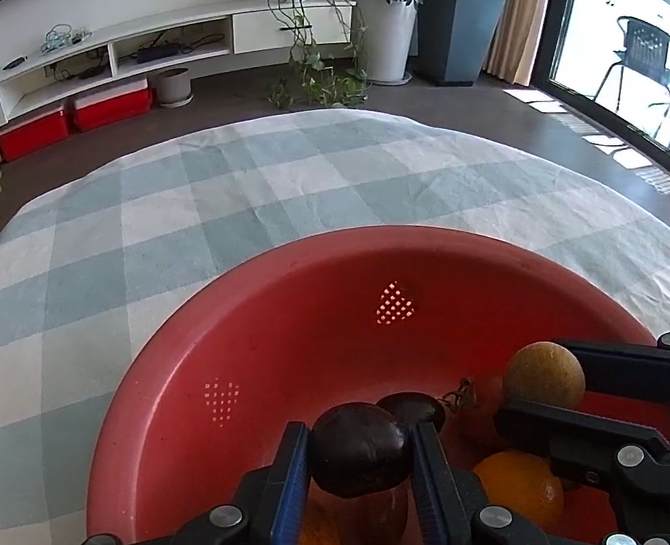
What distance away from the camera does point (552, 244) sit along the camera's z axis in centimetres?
25.9

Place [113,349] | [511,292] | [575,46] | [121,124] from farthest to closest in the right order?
[575,46] → [121,124] → [113,349] → [511,292]

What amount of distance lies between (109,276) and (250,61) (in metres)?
2.057

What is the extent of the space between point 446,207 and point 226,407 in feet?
0.673

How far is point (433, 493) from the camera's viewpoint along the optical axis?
0.274 feet

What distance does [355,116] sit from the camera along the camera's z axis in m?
0.397

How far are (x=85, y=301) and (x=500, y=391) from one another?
21.5 cm

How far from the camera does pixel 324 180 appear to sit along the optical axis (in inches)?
11.85

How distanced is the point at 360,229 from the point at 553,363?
0.289ft

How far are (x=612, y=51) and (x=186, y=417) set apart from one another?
2.770m

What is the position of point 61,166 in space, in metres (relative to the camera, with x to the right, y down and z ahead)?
(-1.068, -0.451, 1.369)

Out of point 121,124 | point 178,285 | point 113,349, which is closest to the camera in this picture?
point 113,349

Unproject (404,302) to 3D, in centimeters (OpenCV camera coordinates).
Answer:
(2.8, 1.2, 17.1)

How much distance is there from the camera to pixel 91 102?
59.28 inches

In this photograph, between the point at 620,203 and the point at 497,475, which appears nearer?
the point at 497,475

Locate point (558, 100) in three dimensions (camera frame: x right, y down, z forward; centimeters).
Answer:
(127.8, -105.5, 209.5)

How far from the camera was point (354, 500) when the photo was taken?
13.4 cm

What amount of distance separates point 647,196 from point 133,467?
6.140 ft

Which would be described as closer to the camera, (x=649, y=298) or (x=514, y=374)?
(x=514, y=374)

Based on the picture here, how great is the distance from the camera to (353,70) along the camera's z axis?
1.839m

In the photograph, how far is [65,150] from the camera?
1.470 meters

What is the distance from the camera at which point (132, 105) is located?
1.611 m

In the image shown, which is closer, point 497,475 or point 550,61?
point 497,475
